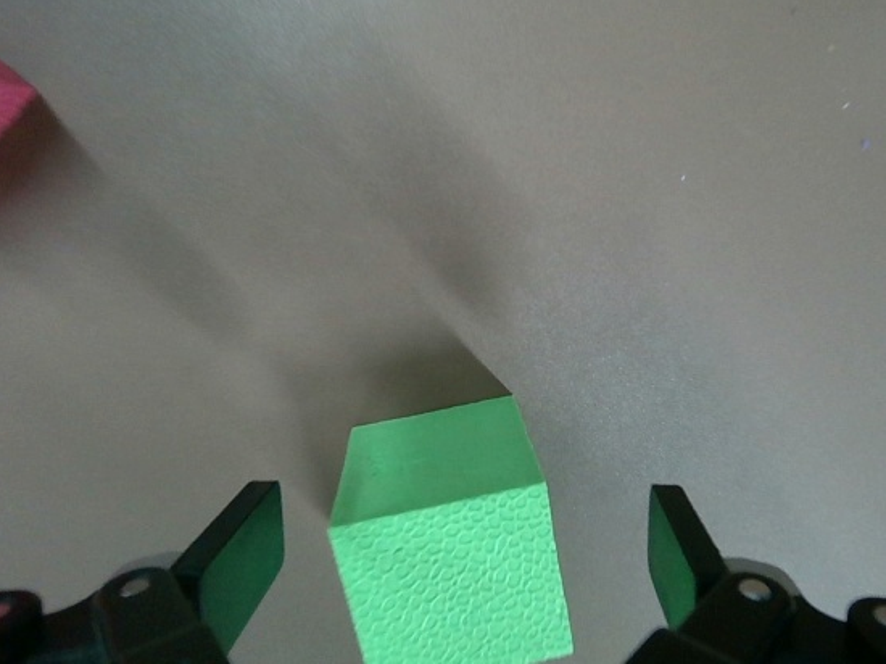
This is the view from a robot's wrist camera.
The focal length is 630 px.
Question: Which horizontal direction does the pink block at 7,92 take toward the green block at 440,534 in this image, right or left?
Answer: Right

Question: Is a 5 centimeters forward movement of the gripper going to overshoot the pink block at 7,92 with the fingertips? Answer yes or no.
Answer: Yes

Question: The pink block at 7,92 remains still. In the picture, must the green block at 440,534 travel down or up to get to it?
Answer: Up

